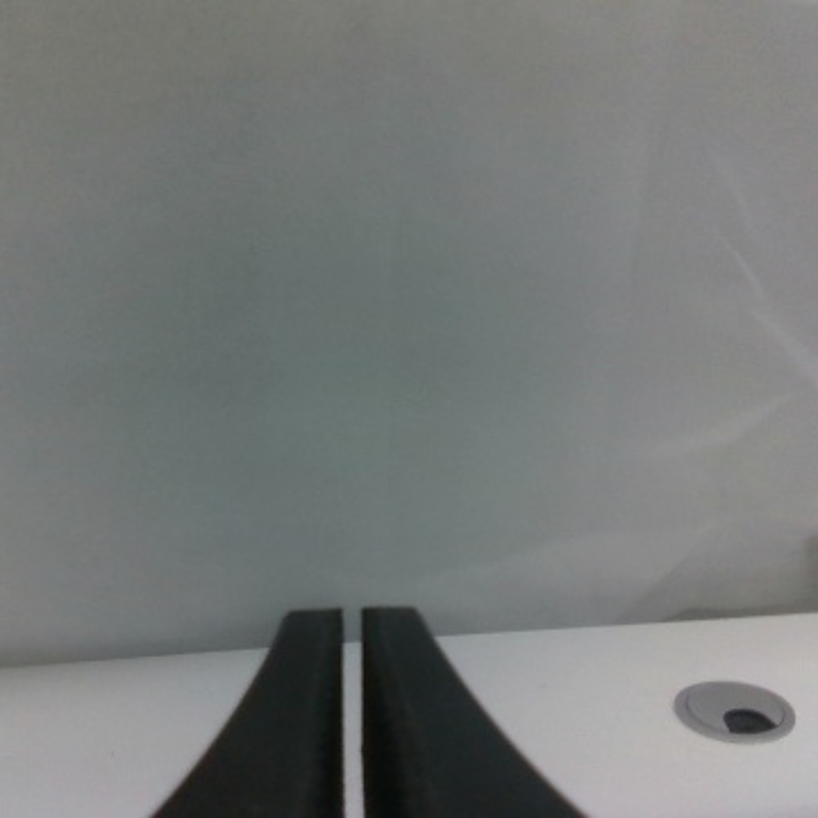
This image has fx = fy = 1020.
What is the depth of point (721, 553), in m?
0.63
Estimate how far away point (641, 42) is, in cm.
54.5
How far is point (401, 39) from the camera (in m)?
0.53
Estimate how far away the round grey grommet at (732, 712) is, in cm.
48.9
